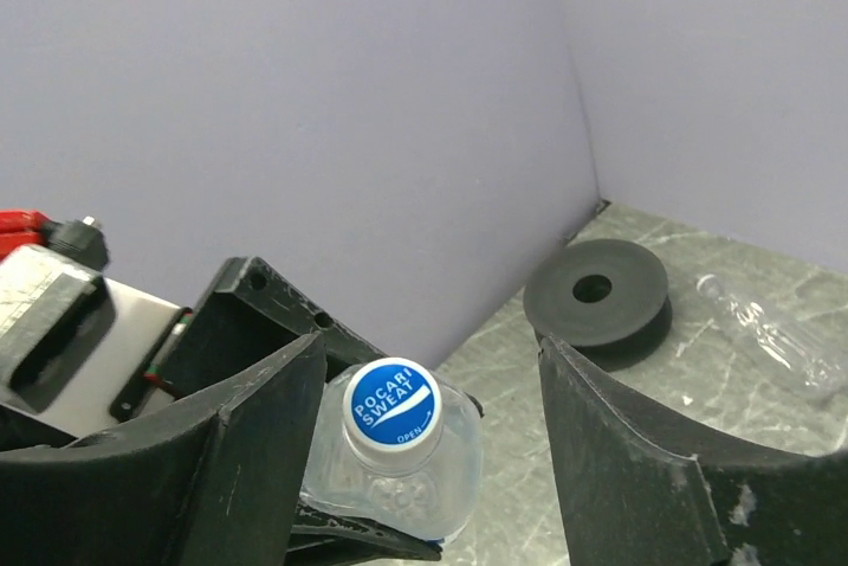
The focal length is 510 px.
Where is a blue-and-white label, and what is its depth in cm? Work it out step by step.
Location: (393, 403)
Opposite edges: (353, 398), (433, 410)
Span in the image = √((433 − 353)² + (410 − 398)²) = 81 px
True span ≈ 2.4 cm
Depth = focal length × true span / span in the image = 510 × 2.4 / 81 = 15.1 cm
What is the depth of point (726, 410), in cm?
60.1
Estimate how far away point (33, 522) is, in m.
0.051
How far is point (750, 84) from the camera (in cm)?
60.9
